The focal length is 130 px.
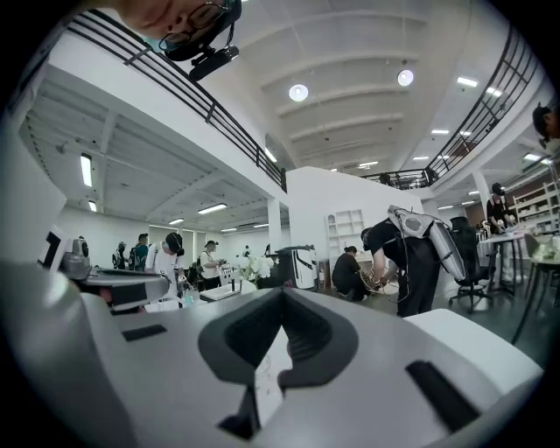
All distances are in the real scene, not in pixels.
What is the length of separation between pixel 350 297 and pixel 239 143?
414.1 cm

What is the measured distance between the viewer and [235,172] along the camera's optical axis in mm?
2228

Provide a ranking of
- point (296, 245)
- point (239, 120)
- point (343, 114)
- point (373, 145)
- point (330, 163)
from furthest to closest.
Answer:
1. point (330, 163)
2. point (373, 145)
3. point (343, 114)
4. point (296, 245)
5. point (239, 120)

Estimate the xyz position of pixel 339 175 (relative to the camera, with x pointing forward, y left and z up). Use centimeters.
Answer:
(385.2, -181.6, 151.9)

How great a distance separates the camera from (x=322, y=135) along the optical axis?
5.856 meters

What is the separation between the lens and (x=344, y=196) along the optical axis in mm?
3686

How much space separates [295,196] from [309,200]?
523mm

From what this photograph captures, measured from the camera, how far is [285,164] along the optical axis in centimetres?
701.2

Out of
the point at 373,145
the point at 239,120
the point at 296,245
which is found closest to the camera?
the point at 239,120

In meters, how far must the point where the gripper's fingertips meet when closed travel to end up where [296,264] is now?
2.604

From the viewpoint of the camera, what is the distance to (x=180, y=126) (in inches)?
47.18

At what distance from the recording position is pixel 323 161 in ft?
25.684

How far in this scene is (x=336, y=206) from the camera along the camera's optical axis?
3.727 meters

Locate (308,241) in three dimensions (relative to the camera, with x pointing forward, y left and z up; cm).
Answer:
(389.8, -77.9, -53.1)

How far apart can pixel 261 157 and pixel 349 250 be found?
129.86 inches

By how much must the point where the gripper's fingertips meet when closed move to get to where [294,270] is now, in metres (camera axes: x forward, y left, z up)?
(2.434, -0.245, -0.893)

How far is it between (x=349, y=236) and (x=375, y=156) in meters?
7.258

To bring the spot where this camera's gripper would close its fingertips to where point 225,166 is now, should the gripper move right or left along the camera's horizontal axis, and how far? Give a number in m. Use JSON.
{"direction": "left", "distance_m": 0.946}

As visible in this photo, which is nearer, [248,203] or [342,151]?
[248,203]

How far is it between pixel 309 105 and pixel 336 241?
5460mm

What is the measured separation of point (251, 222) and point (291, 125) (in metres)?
5.246

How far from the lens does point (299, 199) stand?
14.012ft

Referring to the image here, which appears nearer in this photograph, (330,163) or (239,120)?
(239,120)

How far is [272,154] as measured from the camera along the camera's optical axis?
20.986ft

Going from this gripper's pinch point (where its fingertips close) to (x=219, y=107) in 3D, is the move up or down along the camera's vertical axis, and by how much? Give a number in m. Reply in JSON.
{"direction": "up", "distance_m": 2.368}

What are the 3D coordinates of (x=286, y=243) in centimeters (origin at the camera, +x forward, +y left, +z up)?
(662.4, -20.7, -102.9)

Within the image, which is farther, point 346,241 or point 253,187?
point 346,241
